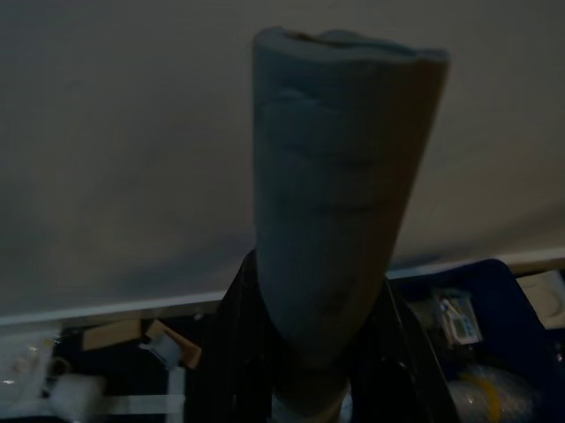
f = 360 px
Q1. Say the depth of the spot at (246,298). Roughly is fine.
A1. It's about 3 in away.

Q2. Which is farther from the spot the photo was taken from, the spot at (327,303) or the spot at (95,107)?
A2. Probably the spot at (95,107).

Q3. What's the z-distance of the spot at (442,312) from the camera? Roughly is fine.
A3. It's 23 in away.

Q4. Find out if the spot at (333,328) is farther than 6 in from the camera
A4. no

